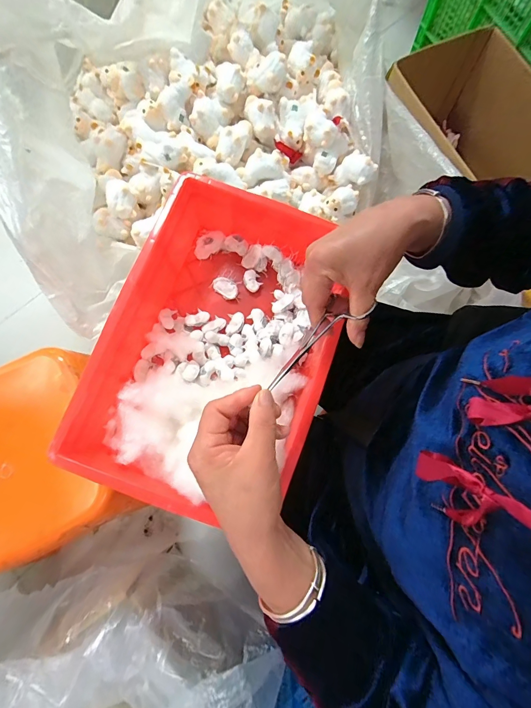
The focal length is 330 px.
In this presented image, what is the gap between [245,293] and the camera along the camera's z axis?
0.470m

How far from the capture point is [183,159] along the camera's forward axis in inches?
31.87

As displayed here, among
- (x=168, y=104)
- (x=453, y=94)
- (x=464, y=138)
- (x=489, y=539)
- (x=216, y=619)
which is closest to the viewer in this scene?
(x=489, y=539)

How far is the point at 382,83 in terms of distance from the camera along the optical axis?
83.8cm

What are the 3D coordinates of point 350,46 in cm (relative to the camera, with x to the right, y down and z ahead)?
(23.5, -85.5, 93.0)

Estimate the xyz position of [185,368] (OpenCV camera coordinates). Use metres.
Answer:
(-0.103, 0.018, 0.429)

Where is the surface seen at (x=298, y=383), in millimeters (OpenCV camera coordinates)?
(38, 34, 384)

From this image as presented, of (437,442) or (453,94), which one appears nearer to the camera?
(437,442)

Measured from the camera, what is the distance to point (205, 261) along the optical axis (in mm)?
480

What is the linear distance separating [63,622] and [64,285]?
57.5 cm

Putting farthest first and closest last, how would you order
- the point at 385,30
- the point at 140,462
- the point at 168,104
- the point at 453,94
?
the point at 385,30 → the point at 453,94 → the point at 168,104 → the point at 140,462

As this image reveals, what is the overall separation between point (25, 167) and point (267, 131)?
0.563 m

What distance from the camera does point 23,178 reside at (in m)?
0.555

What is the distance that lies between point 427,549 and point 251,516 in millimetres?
138

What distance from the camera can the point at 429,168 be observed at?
2.492 ft

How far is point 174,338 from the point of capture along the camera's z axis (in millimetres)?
440

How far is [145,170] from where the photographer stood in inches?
32.93

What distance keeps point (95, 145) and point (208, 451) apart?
2.927 ft

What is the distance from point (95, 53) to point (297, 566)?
106.1cm

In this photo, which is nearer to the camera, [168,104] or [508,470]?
[508,470]

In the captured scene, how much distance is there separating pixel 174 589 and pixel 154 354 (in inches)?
16.82

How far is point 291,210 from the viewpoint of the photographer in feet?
1.324

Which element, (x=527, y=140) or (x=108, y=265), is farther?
(x=527, y=140)
